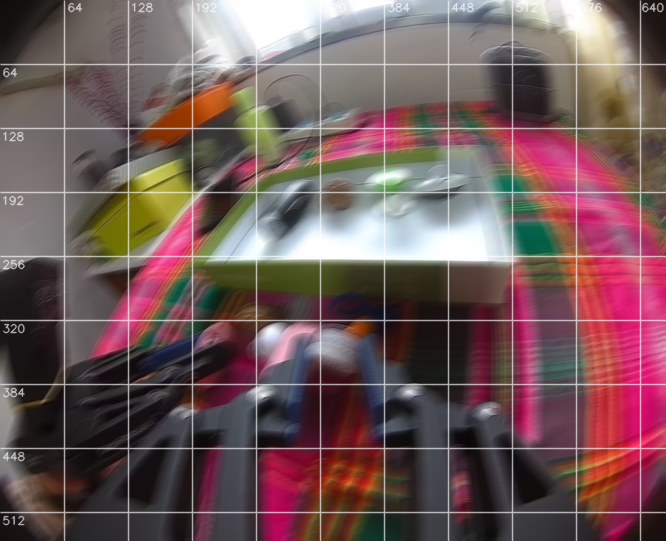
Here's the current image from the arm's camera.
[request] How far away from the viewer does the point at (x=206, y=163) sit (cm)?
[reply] 56.4
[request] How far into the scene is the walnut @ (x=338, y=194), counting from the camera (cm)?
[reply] 22.2
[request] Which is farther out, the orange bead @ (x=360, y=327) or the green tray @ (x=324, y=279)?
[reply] green tray
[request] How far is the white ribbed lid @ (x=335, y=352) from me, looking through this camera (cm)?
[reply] 12.0
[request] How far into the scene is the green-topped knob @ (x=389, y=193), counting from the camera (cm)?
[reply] 20.0
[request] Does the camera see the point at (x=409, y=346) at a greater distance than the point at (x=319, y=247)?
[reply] No
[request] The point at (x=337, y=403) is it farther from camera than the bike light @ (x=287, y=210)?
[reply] No
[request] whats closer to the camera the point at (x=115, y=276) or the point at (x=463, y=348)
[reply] point at (x=463, y=348)
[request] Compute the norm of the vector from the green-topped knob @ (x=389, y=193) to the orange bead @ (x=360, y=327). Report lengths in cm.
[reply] 12.1
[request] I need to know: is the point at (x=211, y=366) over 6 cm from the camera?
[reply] Yes
